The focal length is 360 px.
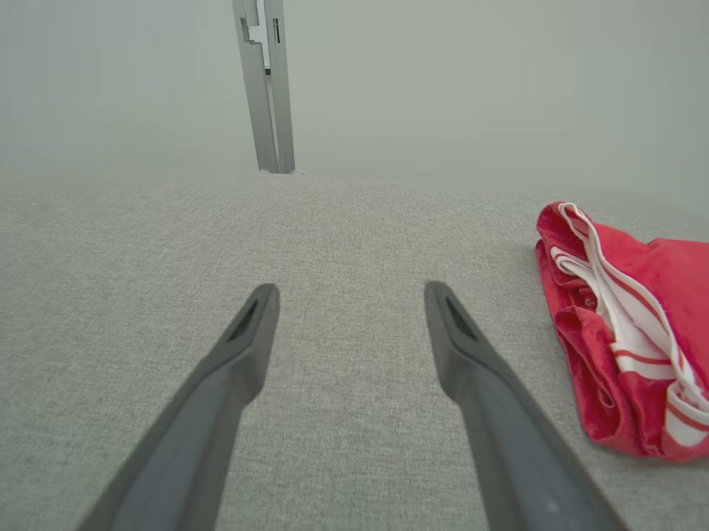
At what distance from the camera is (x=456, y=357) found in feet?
0.270

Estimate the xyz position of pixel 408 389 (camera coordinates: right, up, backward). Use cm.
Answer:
(2.9, -6.7, -19.7)

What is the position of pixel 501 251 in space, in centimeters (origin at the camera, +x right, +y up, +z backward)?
(11.9, 1.2, -30.1)

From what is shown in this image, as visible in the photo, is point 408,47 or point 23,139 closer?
point 408,47

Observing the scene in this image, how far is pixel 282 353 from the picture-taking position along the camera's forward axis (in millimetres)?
211

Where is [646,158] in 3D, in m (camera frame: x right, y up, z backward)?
(0.531, 0.194, -0.667)

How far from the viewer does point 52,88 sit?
660 mm

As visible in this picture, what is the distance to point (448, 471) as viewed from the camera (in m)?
0.167

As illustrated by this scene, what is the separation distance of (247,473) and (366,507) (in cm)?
5.5

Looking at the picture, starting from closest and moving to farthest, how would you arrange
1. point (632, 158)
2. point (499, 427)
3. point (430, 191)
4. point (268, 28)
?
point (499, 427), point (430, 191), point (268, 28), point (632, 158)

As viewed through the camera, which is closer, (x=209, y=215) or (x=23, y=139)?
(x=209, y=215)

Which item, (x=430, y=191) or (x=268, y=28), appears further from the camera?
(x=268, y=28)

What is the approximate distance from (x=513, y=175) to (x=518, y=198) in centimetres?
35.0

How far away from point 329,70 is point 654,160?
60.8 centimetres

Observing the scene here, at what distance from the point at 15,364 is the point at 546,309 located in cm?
33.3

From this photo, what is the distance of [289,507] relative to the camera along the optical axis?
6.06 inches

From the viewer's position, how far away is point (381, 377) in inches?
7.93

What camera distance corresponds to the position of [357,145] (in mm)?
695

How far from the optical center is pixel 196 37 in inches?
23.52

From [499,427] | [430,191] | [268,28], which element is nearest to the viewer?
[499,427]

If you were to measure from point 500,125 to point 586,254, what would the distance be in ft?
1.570

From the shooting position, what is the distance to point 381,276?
0.268 meters

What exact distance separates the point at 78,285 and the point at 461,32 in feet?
2.027
